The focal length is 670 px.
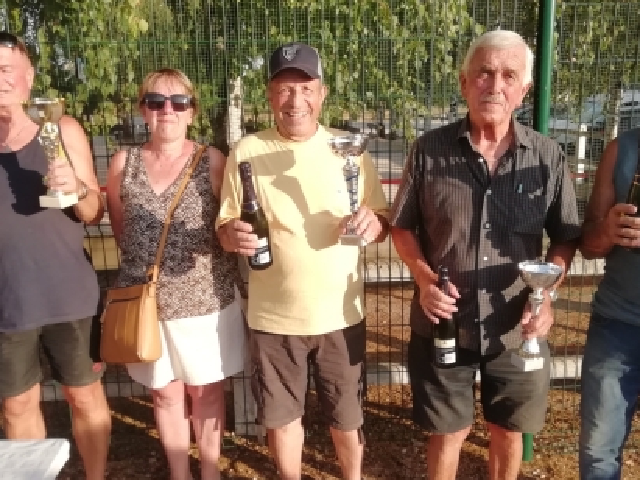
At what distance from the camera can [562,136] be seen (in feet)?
13.3

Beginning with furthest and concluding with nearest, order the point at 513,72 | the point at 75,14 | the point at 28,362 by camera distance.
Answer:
the point at 75,14
the point at 28,362
the point at 513,72

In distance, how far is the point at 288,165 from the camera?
2.96 meters

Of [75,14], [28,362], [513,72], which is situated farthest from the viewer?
[75,14]

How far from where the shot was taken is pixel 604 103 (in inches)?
162

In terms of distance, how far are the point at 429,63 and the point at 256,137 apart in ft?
4.46

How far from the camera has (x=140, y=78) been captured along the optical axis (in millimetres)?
3906

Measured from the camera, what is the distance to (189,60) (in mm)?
3848

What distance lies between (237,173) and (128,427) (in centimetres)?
250

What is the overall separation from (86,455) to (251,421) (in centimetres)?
115

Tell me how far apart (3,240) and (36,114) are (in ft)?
1.94

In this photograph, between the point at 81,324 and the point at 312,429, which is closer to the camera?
the point at 81,324

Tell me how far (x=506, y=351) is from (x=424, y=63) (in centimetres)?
183

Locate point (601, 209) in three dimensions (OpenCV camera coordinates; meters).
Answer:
(1.19, -0.13, 2.83)

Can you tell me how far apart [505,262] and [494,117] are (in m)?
0.60

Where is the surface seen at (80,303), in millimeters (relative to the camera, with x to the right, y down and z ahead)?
(-1134, 299, 3176)

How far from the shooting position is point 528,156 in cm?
278

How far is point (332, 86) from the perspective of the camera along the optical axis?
4009 mm

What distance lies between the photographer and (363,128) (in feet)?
13.2

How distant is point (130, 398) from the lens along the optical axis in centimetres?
505

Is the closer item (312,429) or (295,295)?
(295,295)

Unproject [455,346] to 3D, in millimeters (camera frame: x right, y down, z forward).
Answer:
(584, 460, 2869)

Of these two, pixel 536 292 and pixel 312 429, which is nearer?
pixel 536 292
